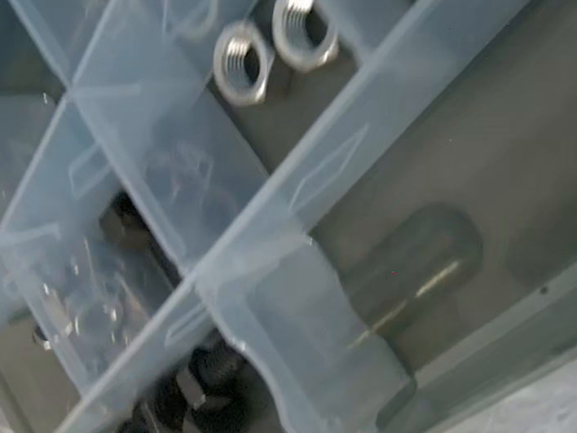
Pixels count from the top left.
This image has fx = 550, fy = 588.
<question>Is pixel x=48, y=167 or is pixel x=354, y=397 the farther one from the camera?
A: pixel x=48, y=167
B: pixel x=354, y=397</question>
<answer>A</answer>
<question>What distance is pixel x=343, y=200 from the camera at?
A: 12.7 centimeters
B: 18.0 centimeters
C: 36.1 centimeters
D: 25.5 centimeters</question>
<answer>B</answer>
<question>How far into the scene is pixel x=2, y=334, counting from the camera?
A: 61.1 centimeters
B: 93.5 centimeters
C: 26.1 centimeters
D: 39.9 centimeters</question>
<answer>C</answer>
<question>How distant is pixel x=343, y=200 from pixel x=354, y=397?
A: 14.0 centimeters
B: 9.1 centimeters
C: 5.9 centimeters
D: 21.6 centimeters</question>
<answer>C</answer>
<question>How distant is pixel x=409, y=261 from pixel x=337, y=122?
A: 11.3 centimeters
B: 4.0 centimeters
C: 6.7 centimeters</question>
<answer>C</answer>
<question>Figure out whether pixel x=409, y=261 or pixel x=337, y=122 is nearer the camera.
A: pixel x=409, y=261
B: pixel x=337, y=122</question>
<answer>B</answer>
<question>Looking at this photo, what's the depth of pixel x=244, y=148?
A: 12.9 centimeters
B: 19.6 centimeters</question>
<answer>B</answer>
